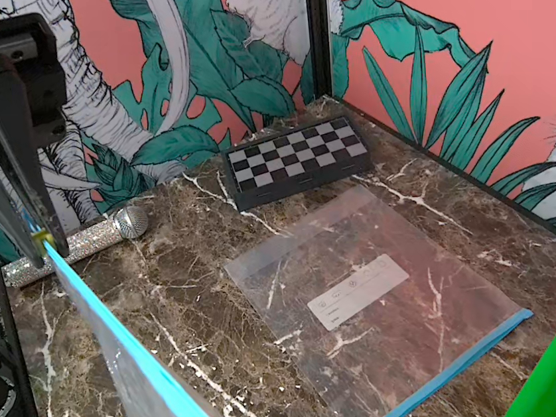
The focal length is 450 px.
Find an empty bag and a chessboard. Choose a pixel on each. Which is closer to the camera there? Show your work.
Empty bag: at (371, 303), depth ≈ 59.9 cm
Chessboard: at (296, 157), depth ≈ 76.3 cm
Compare the depths: 59.9 < 76.3
Closer: empty bag
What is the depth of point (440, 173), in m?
0.735
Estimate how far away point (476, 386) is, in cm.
50.8
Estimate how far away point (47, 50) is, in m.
0.230
